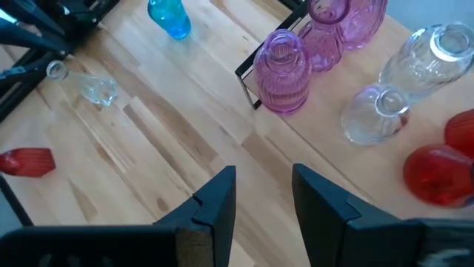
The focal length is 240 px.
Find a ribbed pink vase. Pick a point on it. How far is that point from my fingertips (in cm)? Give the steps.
Where the fingertips would meet: pixel (265, 174), depth ≈ 10.9 cm
Ribbed pink vase: pixel (282, 64), depth ≈ 21.3 cm
Forward = object depth - fingertip depth = 21.3 - 10.9 = 10.4 cm
Right of the fingertips ≈ 2.6 cm
Down from the fingertips ≈ -8.0 cm
Distance = √(forward² + right² + down²) = √(10.4² + 2.6² + (-8.0)²) = 13.4 cm
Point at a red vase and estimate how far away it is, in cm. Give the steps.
Pixel: (438, 166)
Edge pixels: (438, 144), (438, 205)
Span in pixels = 205 - 144 = 61 px
Actual span ≈ 6.2 cm
Distance = focal length · actual span / span in pixels = 240 · 6.2 / 61 = 24.4 cm
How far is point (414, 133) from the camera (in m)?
0.288
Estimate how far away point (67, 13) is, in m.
0.531
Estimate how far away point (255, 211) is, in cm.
44.8
